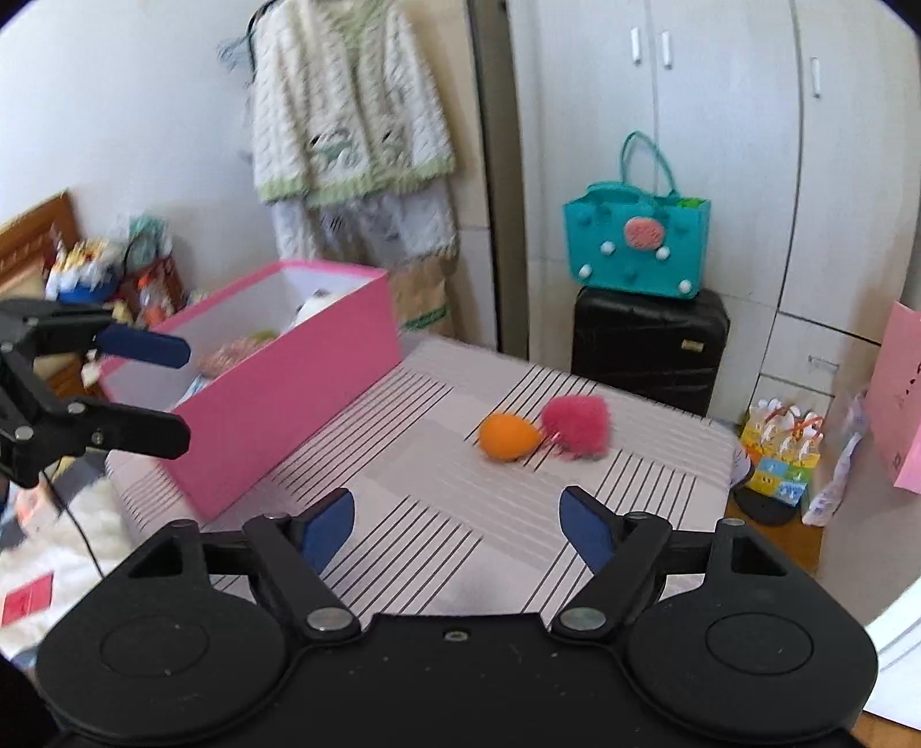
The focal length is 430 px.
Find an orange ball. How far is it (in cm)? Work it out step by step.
Pixel: (510, 438)
Edge pixels: (478, 432), (538, 445)
Size in the image = √((538 - 478)² + (445 - 432)²) = 61 px
Physical size ≈ 5.1 cm
Distance = focal length · physical size / size in the image = 430 · 5.1 / 61 = 36.0 cm
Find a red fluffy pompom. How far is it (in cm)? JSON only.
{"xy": [576, 426], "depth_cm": 34.2}
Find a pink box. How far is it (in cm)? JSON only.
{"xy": [288, 397], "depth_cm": 37.0}
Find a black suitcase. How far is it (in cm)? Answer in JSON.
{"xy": [648, 351], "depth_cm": 87.2}
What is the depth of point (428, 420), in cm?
41.3
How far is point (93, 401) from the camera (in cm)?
11.8
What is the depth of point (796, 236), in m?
0.706
